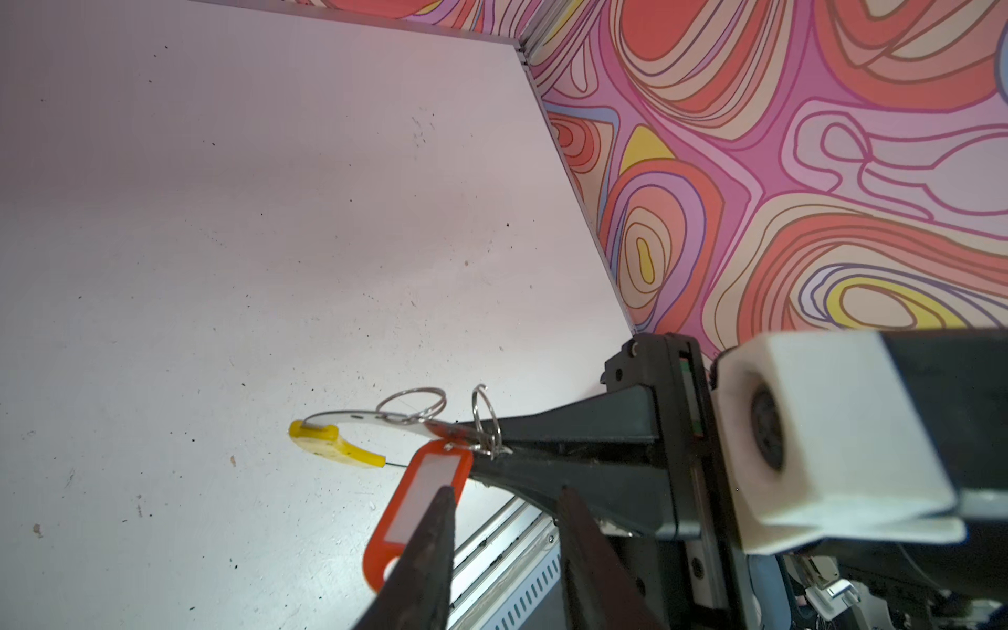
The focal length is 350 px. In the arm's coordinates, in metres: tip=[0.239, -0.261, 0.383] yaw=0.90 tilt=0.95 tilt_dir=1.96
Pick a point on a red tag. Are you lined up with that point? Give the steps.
Red tag: pixel (439, 466)
Where the gripper would land if lowered vertically: (311, 455)
Error right in the picture ≈ -0.004 m
Error up in the picture ≈ 0.010 m, after correcting for the viewing angle (in raw pixels, the point is below the landing spot)
Picture right, in the arm's axes = (cos(yaw), sin(yaw)) = (cos(0.90), sin(0.90)) = (0.622, 0.783)
Picture up, in the arm's axes = (-sin(yaw), cos(yaw)) = (-0.783, 0.622)
Move = error right × picture right + error up × picture up = -0.004 × (0.622, 0.783) + 0.010 × (-0.783, 0.622) = (-0.010, 0.003) m
Target = tip + move = (0.239, -0.261) + (-0.010, 0.003) = (0.229, -0.258) m
Distance to move = √((-0.010)² + 0.003²) = 0.010 m
Lined up (within 0.02 m)? 0.010 < 0.02, so yes
